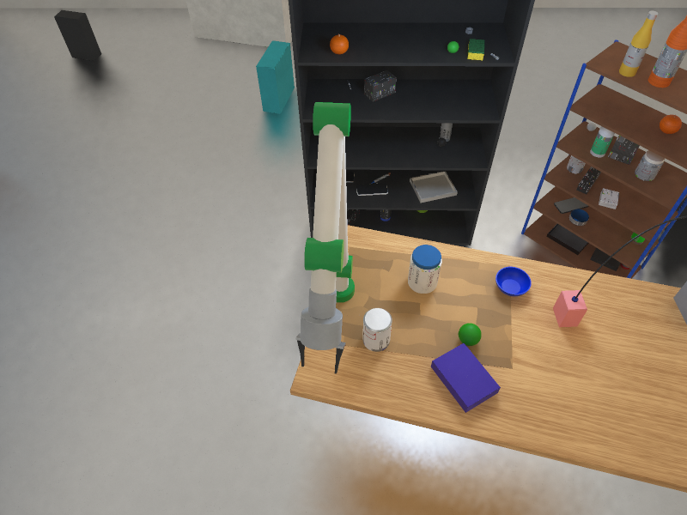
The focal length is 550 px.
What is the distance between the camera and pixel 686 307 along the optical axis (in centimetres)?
151.2

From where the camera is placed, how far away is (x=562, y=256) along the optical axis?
277.7 centimetres

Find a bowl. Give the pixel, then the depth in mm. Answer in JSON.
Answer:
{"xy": [513, 281], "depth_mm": 1611}

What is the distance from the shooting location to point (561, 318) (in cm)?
149.9

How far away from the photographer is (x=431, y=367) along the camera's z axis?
144.6 cm

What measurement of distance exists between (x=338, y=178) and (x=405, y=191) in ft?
5.601

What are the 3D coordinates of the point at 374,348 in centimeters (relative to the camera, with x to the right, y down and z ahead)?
(8.3, 24.0, 145.9)

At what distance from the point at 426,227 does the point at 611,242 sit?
34.93 inches

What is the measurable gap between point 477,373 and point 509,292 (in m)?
0.306

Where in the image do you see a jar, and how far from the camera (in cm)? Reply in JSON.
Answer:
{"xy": [424, 269], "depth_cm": 150.1}

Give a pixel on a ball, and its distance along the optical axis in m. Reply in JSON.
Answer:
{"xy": [470, 334], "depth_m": 1.443}

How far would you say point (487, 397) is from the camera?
4.517 ft

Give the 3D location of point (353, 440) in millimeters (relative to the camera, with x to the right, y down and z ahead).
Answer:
(40, 740, 2225)

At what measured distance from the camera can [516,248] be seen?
9.280ft

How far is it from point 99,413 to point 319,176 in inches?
70.82

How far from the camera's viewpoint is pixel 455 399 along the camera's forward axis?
1390 millimetres

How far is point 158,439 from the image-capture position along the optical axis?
2.241 m

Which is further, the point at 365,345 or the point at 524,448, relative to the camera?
the point at 365,345

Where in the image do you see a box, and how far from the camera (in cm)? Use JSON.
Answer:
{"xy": [465, 377], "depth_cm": 139.2}

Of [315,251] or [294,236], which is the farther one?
[294,236]

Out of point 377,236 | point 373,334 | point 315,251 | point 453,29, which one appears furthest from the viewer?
point 453,29
